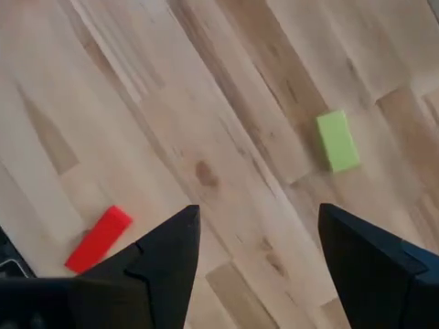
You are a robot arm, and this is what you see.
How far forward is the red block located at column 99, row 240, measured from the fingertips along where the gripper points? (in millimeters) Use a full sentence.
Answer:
Only counting the approach direction, the red block located at column 99, row 240 is forward of the fingertip plane by 189 mm.
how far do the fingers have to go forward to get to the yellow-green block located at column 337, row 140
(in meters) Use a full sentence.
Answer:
The forward offset of the yellow-green block located at column 337, row 140 from the gripper's fingertips along the gripper's axis is 0.201 m.
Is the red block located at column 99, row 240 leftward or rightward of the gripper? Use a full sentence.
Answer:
To reach the red block located at column 99, row 240, the hand has to go left.
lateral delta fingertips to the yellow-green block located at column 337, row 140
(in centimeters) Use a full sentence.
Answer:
With respect to the gripper tips, the lateral displacement of the yellow-green block located at column 337, row 140 is 9.5 cm right.
